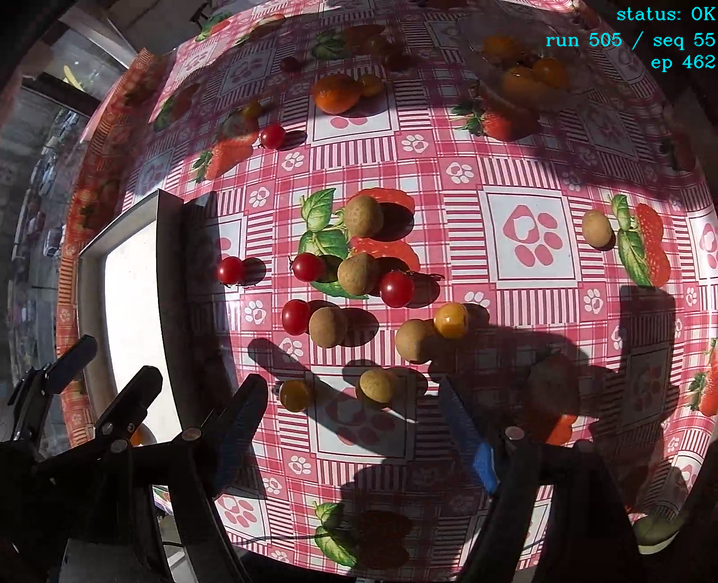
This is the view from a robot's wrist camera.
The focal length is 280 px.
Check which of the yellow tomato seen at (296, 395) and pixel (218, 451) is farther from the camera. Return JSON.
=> {"result": "yellow tomato seen at (296, 395)"}
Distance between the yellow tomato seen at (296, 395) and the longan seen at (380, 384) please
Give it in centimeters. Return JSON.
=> {"result_cm": 5.8}
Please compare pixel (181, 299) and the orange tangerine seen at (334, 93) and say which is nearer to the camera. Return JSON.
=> {"result": "orange tangerine seen at (334, 93)"}
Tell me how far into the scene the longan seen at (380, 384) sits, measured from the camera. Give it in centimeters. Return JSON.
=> {"result_cm": 15.5}
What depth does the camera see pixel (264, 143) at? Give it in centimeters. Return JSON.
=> {"result_cm": 19.1}
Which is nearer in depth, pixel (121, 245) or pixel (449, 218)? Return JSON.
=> {"result": "pixel (449, 218)"}
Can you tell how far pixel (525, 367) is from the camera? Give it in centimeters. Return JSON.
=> {"result_cm": 15.4}
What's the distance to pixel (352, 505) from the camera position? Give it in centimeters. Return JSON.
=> {"result_cm": 17.7}
